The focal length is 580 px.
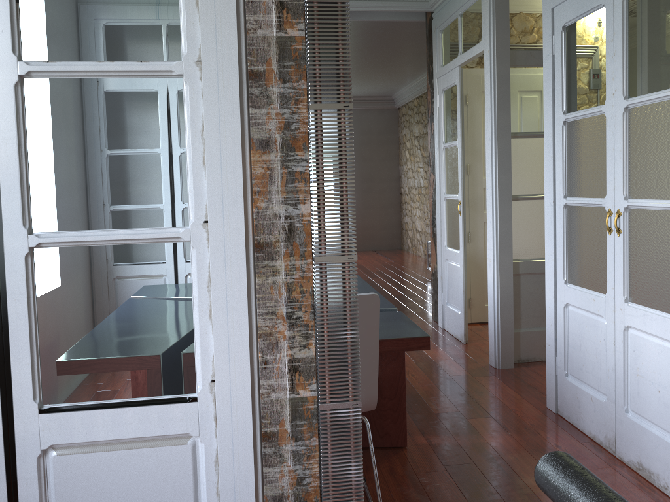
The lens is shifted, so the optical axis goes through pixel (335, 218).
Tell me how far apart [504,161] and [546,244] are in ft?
2.85

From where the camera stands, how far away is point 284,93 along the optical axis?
151 centimetres

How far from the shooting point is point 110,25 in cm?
148

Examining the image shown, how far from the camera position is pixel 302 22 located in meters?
1.51

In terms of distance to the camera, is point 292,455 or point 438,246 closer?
point 292,455

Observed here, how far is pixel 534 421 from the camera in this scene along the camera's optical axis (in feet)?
10.1

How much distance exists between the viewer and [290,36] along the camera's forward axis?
1505mm

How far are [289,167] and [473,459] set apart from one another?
6.10 feet

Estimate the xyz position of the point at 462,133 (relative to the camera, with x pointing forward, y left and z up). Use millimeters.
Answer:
(4515, -997, 668)

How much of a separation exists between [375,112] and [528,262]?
770cm

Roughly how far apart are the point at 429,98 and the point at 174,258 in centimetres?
416

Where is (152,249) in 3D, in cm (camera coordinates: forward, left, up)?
(152, 48, -8)

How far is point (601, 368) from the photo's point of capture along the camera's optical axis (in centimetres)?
276

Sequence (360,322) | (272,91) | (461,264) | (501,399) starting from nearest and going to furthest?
(272,91) < (360,322) < (501,399) < (461,264)

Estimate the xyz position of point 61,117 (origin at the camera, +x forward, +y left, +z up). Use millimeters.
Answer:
(1475, 695, 258)

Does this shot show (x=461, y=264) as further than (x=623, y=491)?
Yes

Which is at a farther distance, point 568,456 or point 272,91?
point 272,91

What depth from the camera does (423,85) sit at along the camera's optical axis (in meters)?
9.38

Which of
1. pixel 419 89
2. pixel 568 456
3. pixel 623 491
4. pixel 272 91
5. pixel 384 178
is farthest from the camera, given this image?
pixel 384 178

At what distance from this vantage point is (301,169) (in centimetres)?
153

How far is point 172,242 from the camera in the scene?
1.53m

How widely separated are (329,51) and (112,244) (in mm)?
753

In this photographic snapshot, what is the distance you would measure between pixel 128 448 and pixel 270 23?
1178mm
